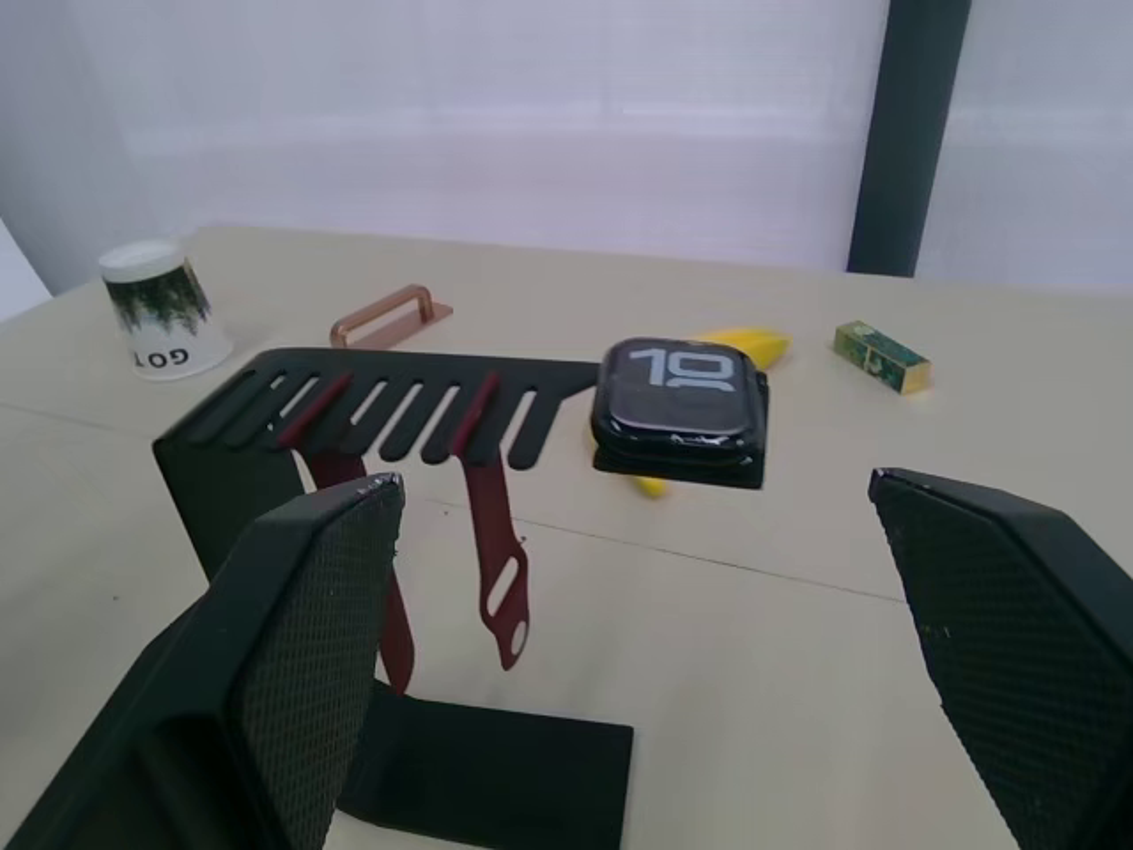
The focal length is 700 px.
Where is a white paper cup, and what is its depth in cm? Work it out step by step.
Position in the image: (160, 310)
Opposite edges: (128, 244), (193, 374)
Apparent size = √((193 - 128)² + (374 - 244)²) = 145 px
Real size ≈ 10.8 cm
Distance from the camera = focal length × real size / apparent size = 700 × 10.8 / 145 = 52.1 cm
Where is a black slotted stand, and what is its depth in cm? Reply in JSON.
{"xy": [381, 402], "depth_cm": 17.7}
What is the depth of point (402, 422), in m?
0.169
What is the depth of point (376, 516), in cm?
9.2
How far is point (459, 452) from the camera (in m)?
0.158
